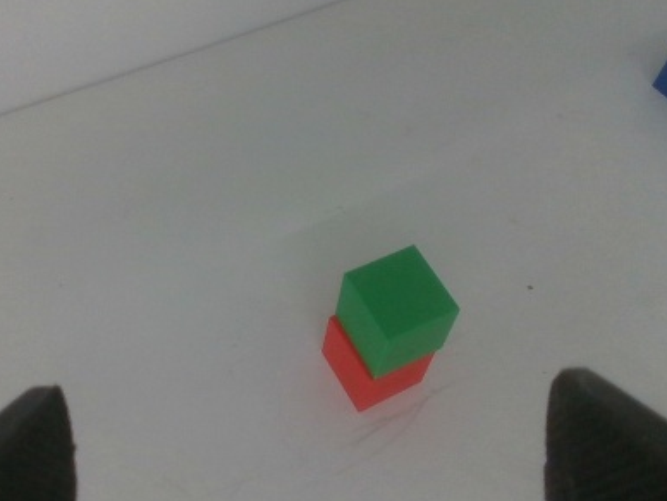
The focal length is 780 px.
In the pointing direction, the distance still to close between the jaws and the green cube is 29 cm.
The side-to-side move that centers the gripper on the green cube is 6 cm right.
